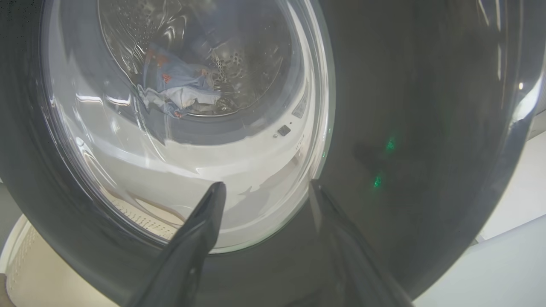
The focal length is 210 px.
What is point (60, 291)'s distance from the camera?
0.354 meters

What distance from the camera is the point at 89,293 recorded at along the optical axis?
385 mm
